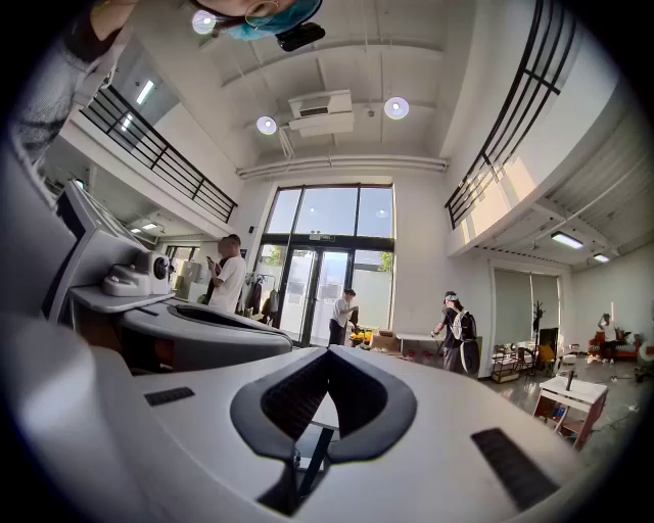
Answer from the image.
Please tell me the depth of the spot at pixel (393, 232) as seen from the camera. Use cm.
Approximately 345.0 centimeters.
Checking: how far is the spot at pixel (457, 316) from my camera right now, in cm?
Roughly 175.5 centimeters from the viewpoint.
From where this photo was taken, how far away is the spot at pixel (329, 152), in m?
Roughly 3.897 meters from the viewpoint.
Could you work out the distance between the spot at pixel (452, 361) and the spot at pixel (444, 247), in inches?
approx 92.4 inches
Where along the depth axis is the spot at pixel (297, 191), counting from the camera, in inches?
Around 177.1 inches.
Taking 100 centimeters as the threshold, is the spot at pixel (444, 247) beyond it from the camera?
Yes
